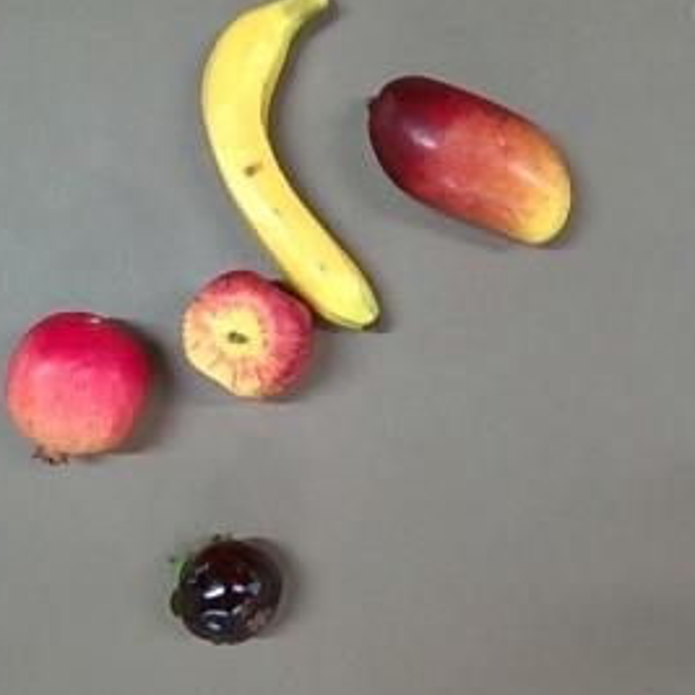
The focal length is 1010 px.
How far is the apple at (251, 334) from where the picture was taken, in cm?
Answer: 53.9 cm.
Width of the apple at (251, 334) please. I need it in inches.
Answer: 2.7 in.
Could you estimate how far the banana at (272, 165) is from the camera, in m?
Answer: 0.559 m.
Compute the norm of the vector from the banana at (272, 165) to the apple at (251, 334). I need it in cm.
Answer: 9.9 cm.
